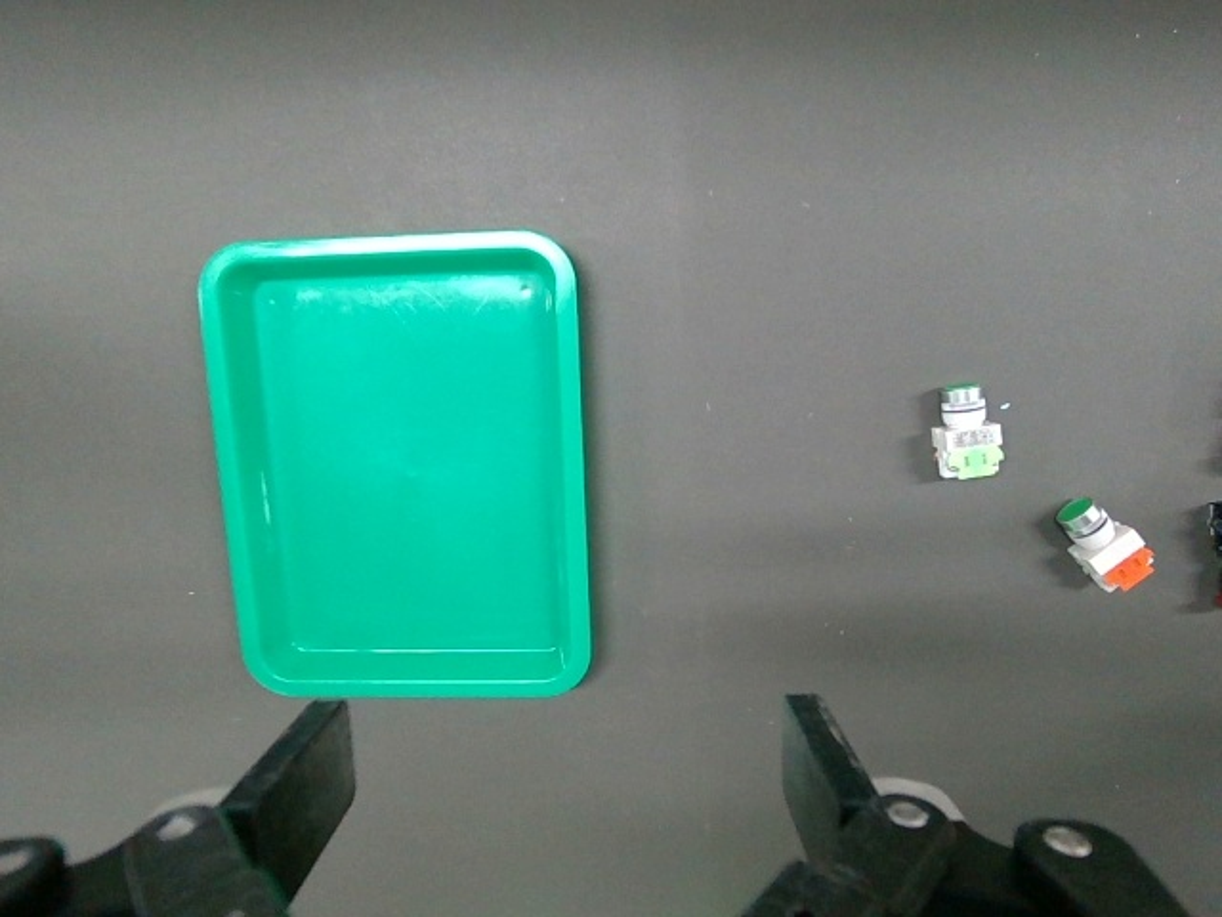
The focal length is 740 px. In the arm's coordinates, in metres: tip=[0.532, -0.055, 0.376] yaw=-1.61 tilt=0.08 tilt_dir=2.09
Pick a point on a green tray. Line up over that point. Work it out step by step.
Green tray: at (396, 377)
Where the gripper would land: (640, 482)
Offset right in the image ≈ -0.177 m
Offset up in the image ≈ 0.079 m
Image right, in the arm's axes = (cos(yaw), sin(yaw)) = (cos(-1.61), sin(-1.61)) = (-0.039, -0.999)
Image up, in the arm's axes = (-sin(yaw), cos(yaw)) = (0.999, -0.039)
Move = offset right * image right + offset up * image up = -0.177 * (-0.039, -0.999) + 0.079 * (0.999, -0.039) = (0.086, 0.174) m
Target = tip + move = (0.532, -0.055) + (0.086, 0.174) = (0.618, 0.119) m
Length of the move = sqrt(0.086^2 + 0.174^2) = 0.194 m
Lined up before the move (within 0.02 m)? 0.194 >= 0.02, so no
